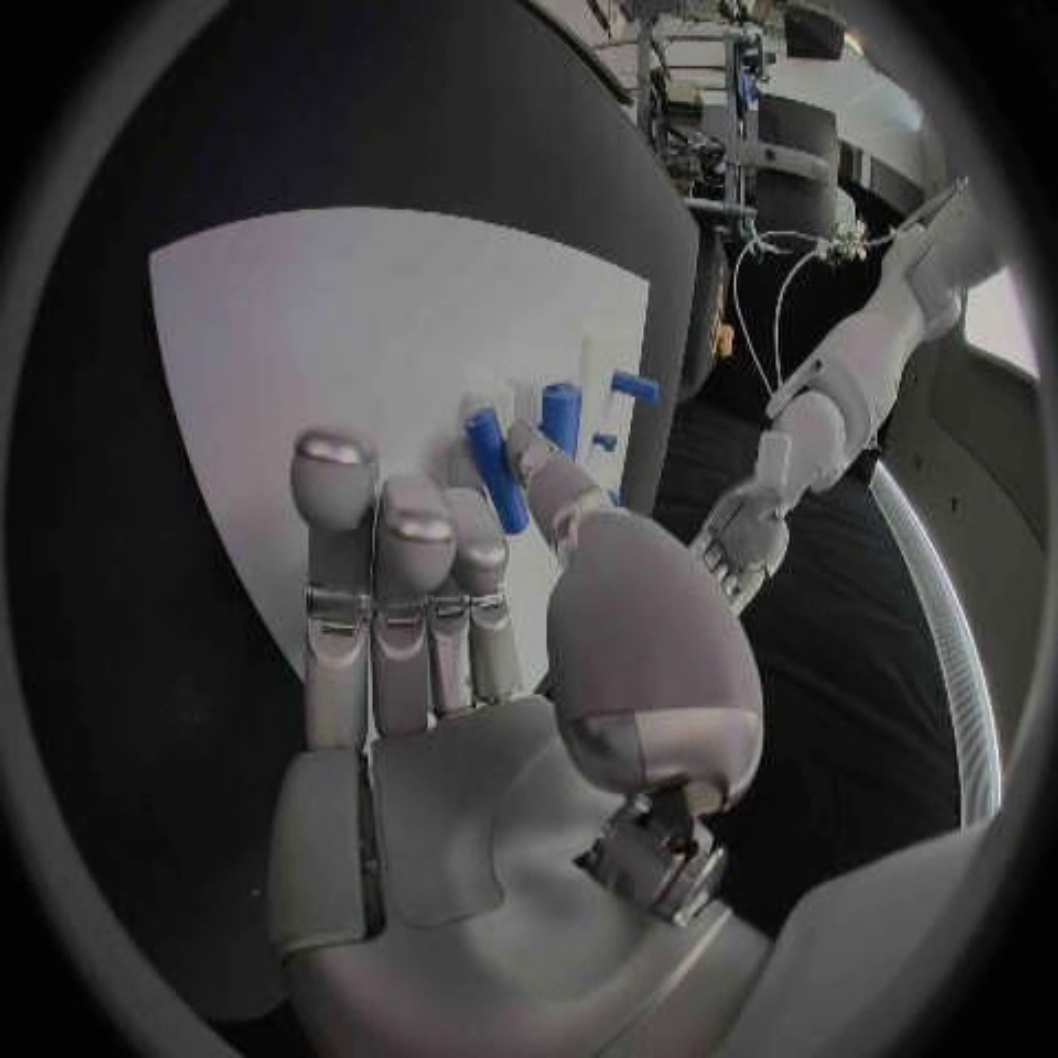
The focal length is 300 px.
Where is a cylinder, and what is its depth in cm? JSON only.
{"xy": [560, 415], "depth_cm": 15.7}
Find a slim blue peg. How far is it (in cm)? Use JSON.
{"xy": [494, 470], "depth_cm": 14.0}
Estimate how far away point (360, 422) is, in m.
0.099
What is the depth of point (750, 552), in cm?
28.5
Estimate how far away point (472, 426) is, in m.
0.128
